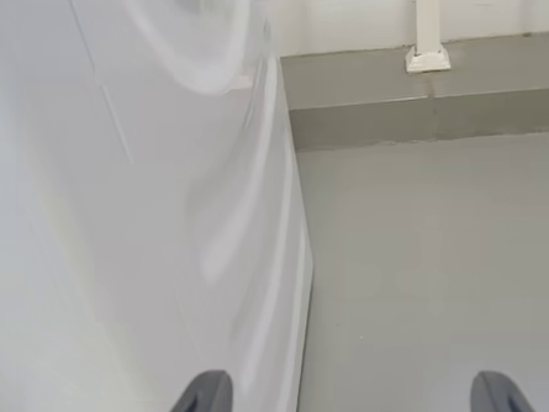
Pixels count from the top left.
### In three-dimensional space, how far apart are pixel 238,343 and pixel 346,132?
64.5 cm

### Tell me the distance between pixel 492,283 and pixel 206,249.
44.3 cm

### Depth estimate for pixel 143,183, please.
24.8 cm

### Compute the depth of pixel 330,292 in camera coordinates.
68.5 cm

### Guess how far pixel 238,343 is from the lens.
36.6 cm

### Which is nearer to us in this shot, pixel 346,132 or pixel 492,283?
pixel 492,283

